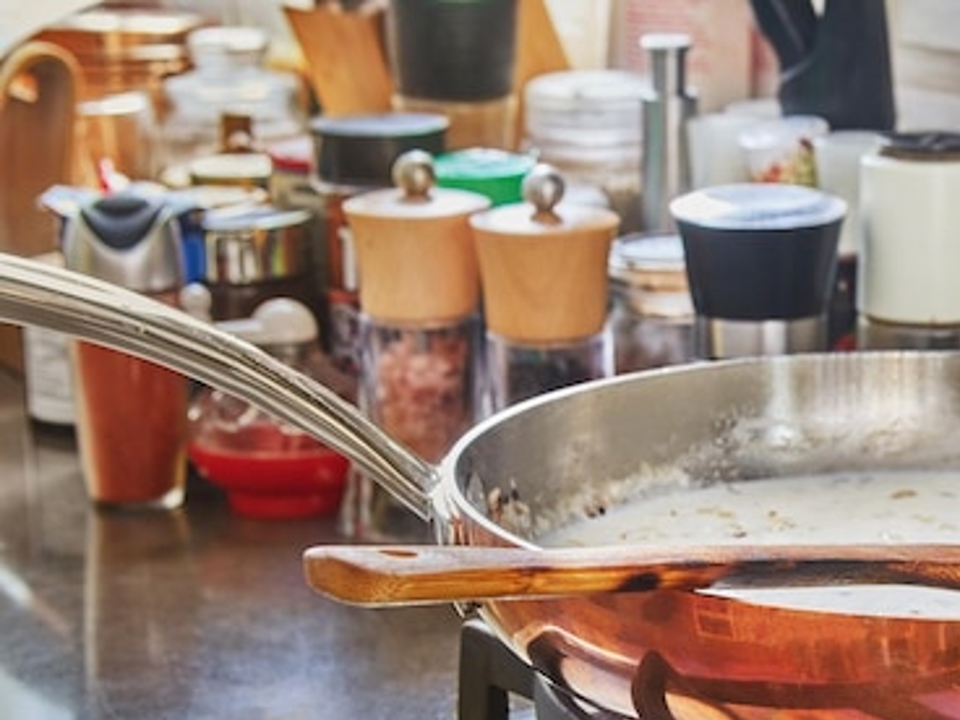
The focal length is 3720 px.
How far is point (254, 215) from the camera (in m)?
1.635
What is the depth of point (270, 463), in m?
1.549
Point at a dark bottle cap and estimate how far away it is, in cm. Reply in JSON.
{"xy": [760, 249], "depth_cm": 147.1}
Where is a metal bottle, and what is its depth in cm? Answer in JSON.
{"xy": [666, 129], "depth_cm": 167.2}
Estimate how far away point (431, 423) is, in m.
1.540
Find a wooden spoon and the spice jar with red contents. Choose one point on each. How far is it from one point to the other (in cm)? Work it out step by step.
Wooden spoon: pixel (697, 570), depth ≈ 107.5 cm
Spice jar with red contents: pixel (413, 324), depth ≈ 152.9 cm
Gap in the image plane ≈ 16.4 cm
Depth gap = 152.9 - 107.5 = 45.4 cm
Straight-line distance = √(gap in the image plane² + depth gap²) = √(16.4² + 45.4²) = 48.3 cm
